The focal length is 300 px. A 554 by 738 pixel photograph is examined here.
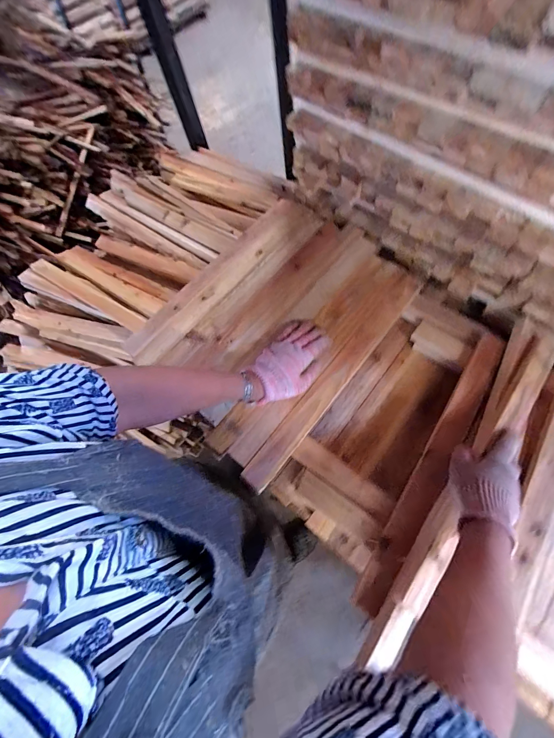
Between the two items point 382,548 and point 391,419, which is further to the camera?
point 391,419

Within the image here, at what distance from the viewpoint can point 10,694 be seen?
0.102 m

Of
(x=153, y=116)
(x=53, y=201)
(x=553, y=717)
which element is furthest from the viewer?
(x=153, y=116)

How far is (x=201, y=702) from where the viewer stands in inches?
6.40

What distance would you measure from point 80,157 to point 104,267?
104.4 cm

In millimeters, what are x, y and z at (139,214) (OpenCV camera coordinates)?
(-445, -500, 972)

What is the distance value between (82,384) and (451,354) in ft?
2.029

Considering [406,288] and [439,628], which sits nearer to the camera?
[439,628]

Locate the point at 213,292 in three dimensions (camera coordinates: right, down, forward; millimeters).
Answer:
(-132, -160, 624)

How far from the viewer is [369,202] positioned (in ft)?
2.065

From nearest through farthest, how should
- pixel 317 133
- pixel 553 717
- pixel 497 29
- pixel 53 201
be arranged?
1. pixel 497 29
2. pixel 553 717
3. pixel 317 133
4. pixel 53 201

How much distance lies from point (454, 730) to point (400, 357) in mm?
521

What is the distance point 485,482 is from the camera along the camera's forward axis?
378mm

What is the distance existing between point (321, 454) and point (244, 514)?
6.33 inches

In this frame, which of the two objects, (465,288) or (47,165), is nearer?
(465,288)

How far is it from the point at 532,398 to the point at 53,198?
186.6cm

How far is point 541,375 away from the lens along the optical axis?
0.508 m

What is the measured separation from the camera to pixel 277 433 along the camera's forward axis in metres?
0.501

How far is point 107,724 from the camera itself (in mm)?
115

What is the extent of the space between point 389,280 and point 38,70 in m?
2.450

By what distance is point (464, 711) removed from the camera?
20.8 centimetres

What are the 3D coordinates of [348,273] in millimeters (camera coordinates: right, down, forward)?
(148, -197, 618)

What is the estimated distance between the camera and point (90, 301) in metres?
0.883
